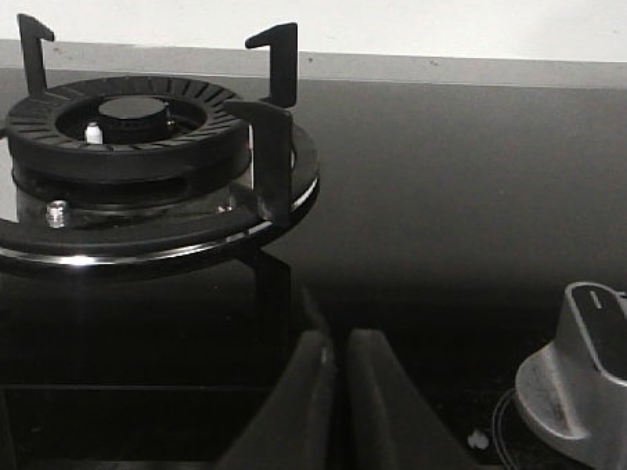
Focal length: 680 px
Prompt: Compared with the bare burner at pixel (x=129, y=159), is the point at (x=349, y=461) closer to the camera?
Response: yes

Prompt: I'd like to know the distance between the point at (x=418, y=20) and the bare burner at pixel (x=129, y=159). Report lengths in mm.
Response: about 354 millimeters

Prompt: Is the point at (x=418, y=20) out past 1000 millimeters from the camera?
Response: no

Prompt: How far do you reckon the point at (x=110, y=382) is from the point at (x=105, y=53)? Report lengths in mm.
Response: about 398 millimeters

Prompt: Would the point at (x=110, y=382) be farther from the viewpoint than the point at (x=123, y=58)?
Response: no

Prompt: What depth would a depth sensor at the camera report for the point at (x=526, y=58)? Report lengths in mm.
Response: about 574 millimeters

